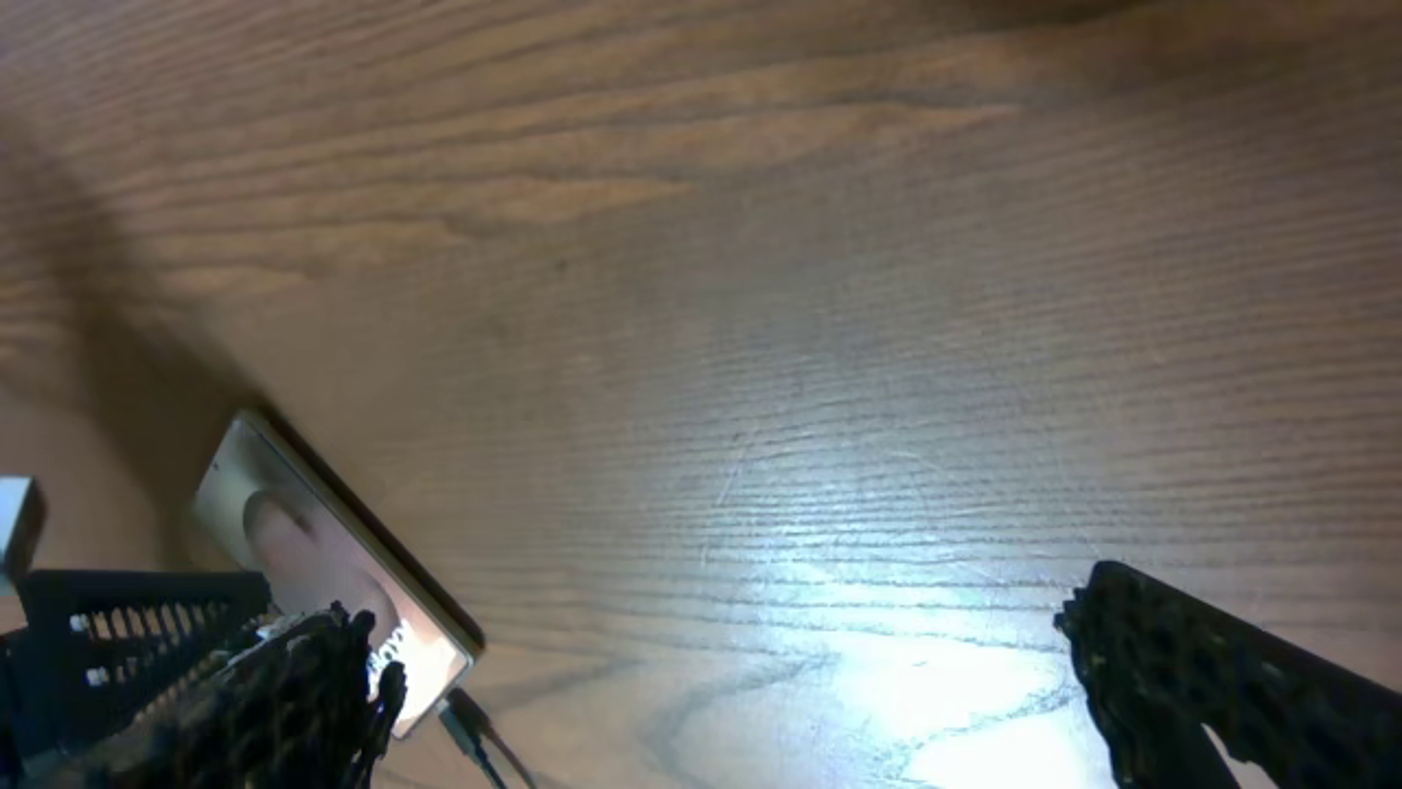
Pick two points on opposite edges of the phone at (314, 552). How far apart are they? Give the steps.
Real span ~ 15.8 cm
Edges: (218, 452), (446, 691)
Span in the image = sqrt((446 - 218)**2 + (691 - 452)**2) = 330 px
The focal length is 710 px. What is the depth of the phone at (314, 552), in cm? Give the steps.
Distance from the camera = focal length * real span / span in the image = 710 * 15.8 / 330 = 34.0 cm
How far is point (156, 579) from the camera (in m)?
0.276
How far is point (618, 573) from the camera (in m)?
0.287
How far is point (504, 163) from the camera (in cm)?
26.9
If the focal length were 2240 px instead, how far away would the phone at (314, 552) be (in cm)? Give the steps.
Distance from the camera = focal length * real span / span in the image = 2240 * 15.8 / 330 = 107.2 cm
